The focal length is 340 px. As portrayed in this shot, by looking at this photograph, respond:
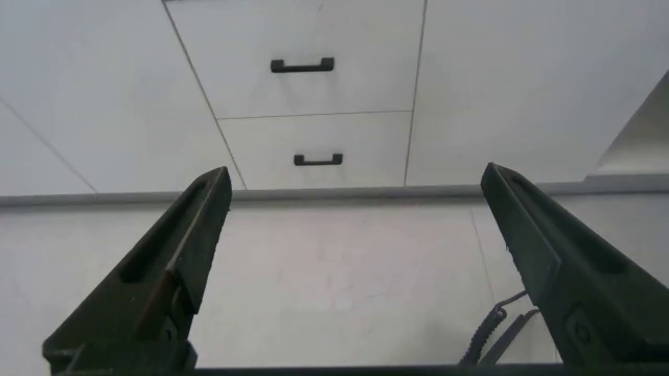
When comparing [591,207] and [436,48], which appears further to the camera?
[591,207]

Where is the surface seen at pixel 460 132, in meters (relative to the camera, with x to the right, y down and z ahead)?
(0.246, -0.117, 0.645)

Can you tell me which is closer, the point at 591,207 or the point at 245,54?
the point at 245,54

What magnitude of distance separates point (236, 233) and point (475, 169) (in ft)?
1.875

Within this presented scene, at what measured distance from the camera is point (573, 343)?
83 mm

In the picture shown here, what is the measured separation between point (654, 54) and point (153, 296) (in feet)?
2.428

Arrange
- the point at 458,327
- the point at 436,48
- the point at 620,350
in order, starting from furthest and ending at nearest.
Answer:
the point at 458,327 → the point at 436,48 → the point at 620,350

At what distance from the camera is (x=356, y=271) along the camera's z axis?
764 mm

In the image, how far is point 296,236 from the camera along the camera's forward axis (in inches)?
32.59

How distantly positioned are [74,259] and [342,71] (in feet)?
2.554

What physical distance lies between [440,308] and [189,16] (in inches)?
26.95

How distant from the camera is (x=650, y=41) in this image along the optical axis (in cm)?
50.4

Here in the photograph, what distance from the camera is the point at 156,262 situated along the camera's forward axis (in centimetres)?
8.8

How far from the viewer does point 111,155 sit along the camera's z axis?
2.356ft

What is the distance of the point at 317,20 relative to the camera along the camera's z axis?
0.490 m

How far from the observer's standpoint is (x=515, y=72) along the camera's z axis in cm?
54.5

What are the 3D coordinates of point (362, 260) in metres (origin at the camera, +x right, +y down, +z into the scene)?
(0.072, 0.151, 0.777)

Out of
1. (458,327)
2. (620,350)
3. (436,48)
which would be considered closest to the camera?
(620,350)

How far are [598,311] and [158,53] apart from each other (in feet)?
2.032

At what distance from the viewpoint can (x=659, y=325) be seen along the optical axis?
6.6 centimetres

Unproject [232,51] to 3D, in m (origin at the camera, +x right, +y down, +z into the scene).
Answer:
(-0.152, -0.222, 0.532)

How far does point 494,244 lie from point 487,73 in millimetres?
404
